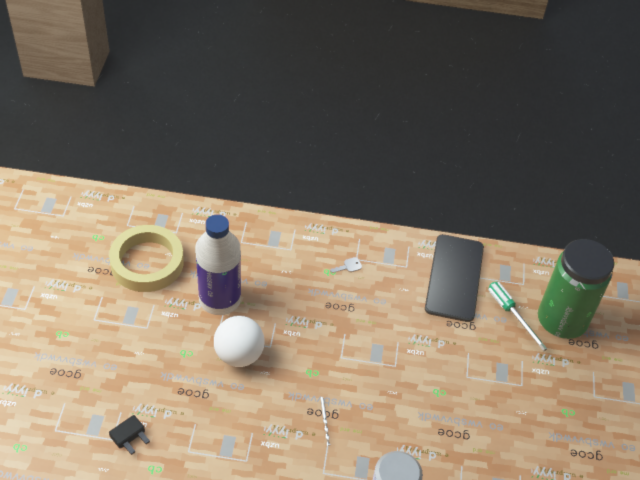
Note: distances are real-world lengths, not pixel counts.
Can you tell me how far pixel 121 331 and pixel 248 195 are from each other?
1.10 m

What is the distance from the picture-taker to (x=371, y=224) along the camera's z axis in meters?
1.49

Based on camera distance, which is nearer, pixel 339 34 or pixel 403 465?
pixel 403 465

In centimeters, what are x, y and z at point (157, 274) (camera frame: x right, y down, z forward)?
(-22.6, 4.8, 137.7)

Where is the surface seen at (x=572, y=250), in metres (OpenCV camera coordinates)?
(0.330, 0.014, 1.293)

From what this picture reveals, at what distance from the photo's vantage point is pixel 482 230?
7.835 ft

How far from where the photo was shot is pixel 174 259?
139.5cm

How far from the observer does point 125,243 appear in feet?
4.64

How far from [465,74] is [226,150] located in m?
0.72

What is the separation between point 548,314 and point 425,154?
4.024 feet

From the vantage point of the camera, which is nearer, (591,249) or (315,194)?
(591,249)

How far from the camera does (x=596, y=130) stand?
2.63 meters

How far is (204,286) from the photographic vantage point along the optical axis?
132.7 cm

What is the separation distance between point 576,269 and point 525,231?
1.13 m

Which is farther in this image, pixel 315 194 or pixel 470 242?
pixel 315 194

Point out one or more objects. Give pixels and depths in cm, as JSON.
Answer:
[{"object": "bottle", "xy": [218, 267], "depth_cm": 128.4}, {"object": "ball", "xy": [239, 341], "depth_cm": 127.1}]

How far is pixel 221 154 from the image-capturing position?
98.34 inches

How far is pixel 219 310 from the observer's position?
136.0cm
